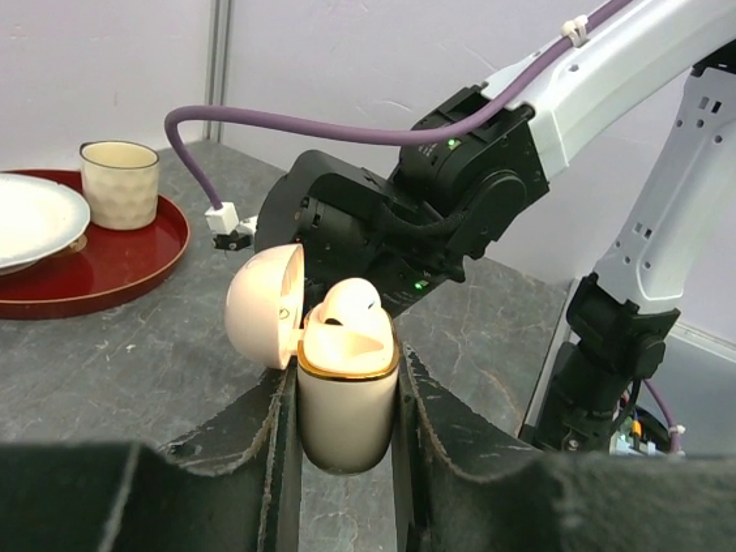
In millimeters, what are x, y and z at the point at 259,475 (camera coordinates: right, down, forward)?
(-14, 26, 66)

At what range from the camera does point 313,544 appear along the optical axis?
35.5cm

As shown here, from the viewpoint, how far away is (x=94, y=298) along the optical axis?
0.484 metres

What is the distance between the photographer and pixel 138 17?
2.544 ft

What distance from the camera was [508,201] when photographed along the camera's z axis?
11.41 inches

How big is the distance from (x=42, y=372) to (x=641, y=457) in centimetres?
49.5

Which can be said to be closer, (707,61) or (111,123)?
(707,61)

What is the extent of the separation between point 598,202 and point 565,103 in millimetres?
516

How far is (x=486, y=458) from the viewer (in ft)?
0.232

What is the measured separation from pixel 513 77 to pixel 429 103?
20.47 inches

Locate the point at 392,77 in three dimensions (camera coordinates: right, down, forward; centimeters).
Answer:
(3.8, -31.5, 81.9)

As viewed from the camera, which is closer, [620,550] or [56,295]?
[620,550]

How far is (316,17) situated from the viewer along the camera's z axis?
2.753 ft

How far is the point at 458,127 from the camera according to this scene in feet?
0.926

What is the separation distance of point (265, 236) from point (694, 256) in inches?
14.16

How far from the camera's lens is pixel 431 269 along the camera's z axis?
1.045ft

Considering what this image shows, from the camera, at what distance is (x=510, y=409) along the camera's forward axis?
525mm

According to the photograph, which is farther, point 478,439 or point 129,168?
point 129,168

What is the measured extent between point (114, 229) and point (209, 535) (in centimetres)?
64.9

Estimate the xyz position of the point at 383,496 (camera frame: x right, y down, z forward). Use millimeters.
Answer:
(12, 176, 402)

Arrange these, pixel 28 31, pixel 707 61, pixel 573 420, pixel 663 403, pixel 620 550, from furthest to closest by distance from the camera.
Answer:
pixel 28 31 → pixel 663 403 → pixel 573 420 → pixel 707 61 → pixel 620 550

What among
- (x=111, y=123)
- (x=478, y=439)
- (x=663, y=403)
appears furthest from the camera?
(x=111, y=123)

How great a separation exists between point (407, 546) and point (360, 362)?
36mm
